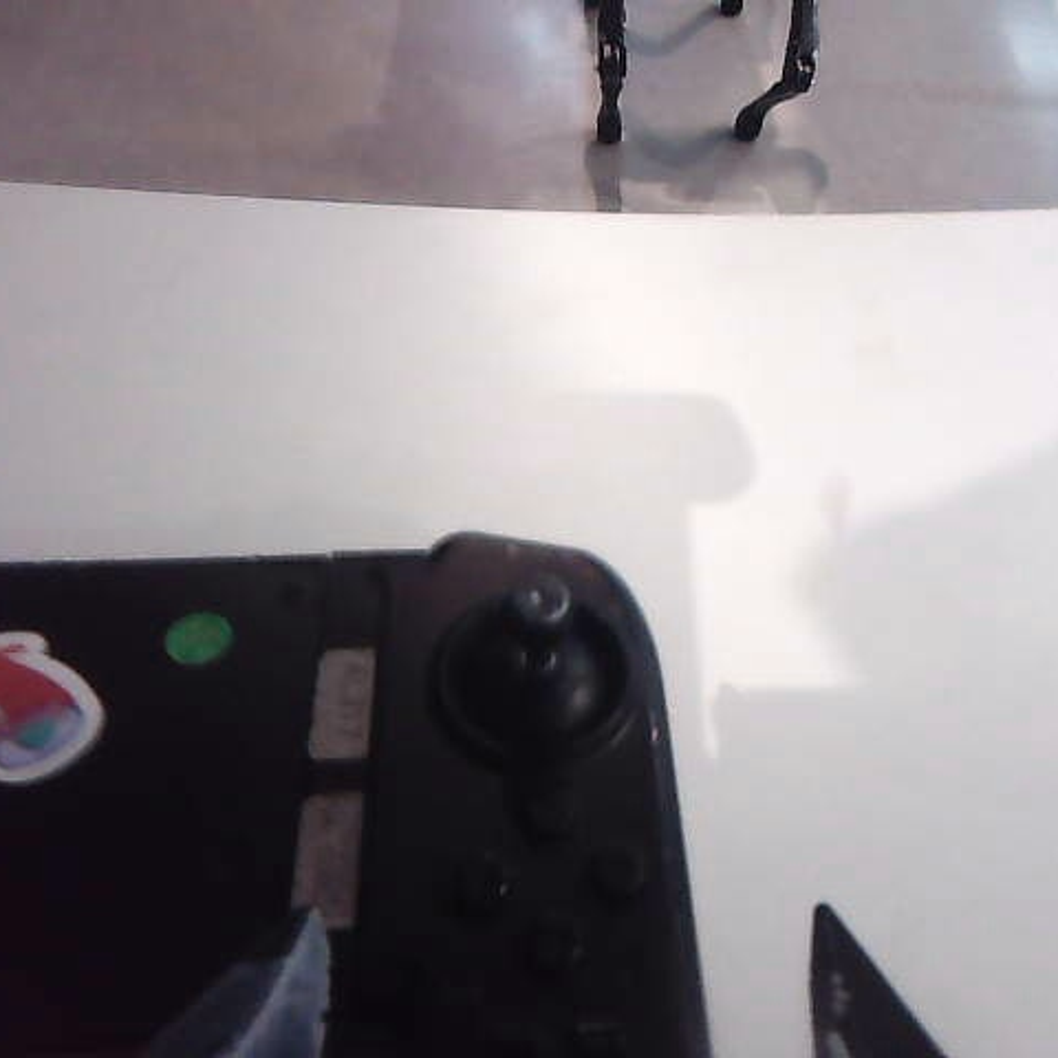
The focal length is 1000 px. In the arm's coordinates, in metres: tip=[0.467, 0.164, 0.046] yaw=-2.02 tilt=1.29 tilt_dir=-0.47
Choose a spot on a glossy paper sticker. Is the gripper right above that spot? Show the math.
Glossy paper sticker: at (18, 715)
Where the gripper would land: (561, 1039)
Offset right in the picture ≈ -0.087 m
Offset up in the picture ≈ 0.044 m
Picture right, in the arm's axes = (cos(yaw), sin(yaw)) = (cos(-2.02), sin(-2.02)) = (-0.434, -0.901)
Picture up, in the arm's axes = (-sin(yaw), cos(yaw)) = (0.901, -0.434)
Move = offset right × picture right + offset up × picture up = -0.087 × (-0.434, -0.901) + 0.044 × (0.901, -0.434) = (0.077, 0.059) m
Goal = tip + move = (0.467, 0.164) + (0.077, 0.059) = (0.544, 0.223) m
Length of the move = √(0.077² + 0.059²) = 0.097 m
Lined up (within 0.02 m)? 0.097 ≥ 0.02, so no
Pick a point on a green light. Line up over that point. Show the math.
Green light: at (199, 638)
Where the gripper would land: (561, 1039)
Offset right in the picture ≈ -0.064 m
Offset up in the picture ≈ 0.059 m
Picture right, in the arm's axes = (cos(yaw), sin(yaw)) = (cos(-2.02), sin(-2.02)) = (-0.434, -0.901)
Picture up, in the arm's axes = (-sin(yaw), cos(yaw)) = (0.901, -0.434)
Move = offset right × picture right + offset up × picture up = -0.064 × (-0.434, -0.901) + 0.059 × (0.901, -0.434) = (0.081, 0.032) m
Goal = tip + move = (0.467, 0.164) + (0.081, 0.032) = (0.548, 0.196) m
Length of the move = √(0.081² + 0.032²) = 0.087 m
Lined up to begin with (within 0.02 m)? 0.087 ≥ 0.02, so no
